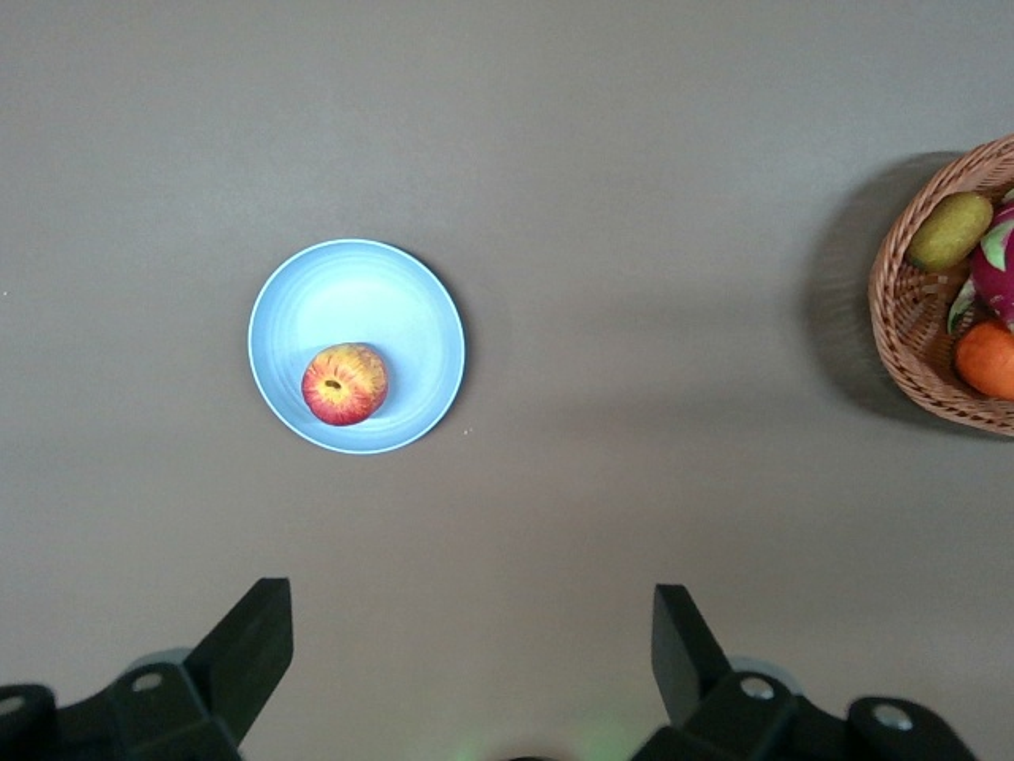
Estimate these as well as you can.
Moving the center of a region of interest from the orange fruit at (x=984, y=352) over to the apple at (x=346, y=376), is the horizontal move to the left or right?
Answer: Left
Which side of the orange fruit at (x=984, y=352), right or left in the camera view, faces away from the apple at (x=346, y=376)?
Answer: Right
